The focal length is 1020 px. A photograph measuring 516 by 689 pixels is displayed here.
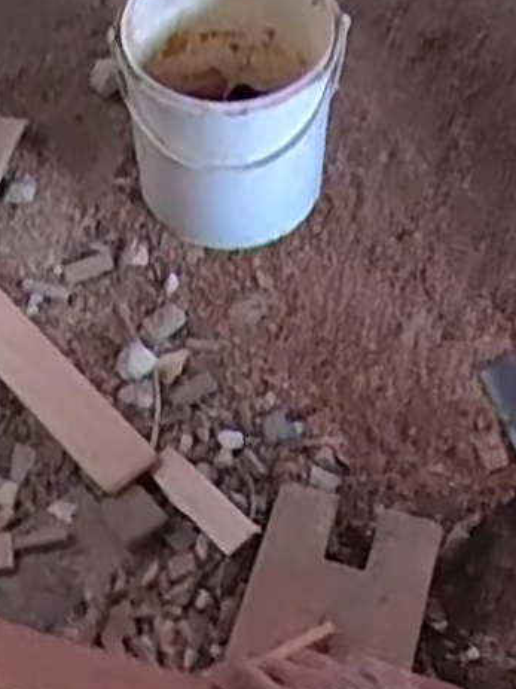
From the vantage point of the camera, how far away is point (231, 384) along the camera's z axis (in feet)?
2.930

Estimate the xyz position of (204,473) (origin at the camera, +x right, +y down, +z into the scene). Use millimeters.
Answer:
(-45, 108, 842)

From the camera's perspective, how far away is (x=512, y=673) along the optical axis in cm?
76.9

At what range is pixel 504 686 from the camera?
2.499ft

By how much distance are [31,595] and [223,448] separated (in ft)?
0.657

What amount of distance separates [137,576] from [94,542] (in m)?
0.046

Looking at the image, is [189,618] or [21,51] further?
[21,51]

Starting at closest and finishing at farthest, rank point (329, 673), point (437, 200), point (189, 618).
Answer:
point (329, 673)
point (189, 618)
point (437, 200)

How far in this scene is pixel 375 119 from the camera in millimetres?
1060

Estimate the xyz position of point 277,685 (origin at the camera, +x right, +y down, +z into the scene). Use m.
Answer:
(0.011, 0.195, 0.573)

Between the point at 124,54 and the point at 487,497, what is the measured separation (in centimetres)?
47.0

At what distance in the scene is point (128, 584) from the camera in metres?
0.770

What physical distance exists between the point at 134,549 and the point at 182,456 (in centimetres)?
9.2

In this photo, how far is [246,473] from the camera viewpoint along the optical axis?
83.6 centimetres

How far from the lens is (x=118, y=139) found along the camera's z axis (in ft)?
3.468

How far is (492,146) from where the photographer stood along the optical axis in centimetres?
106.1

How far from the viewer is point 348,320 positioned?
934 millimetres

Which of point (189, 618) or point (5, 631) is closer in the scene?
point (5, 631)

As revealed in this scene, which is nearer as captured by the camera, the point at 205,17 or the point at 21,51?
the point at 205,17

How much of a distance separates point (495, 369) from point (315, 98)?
11.32 inches

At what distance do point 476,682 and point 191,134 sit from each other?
48.3 centimetres

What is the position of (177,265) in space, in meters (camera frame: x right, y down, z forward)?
(-0.076, -0.073, 0.962)

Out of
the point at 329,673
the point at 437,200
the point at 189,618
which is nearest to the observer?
the point at 329,673
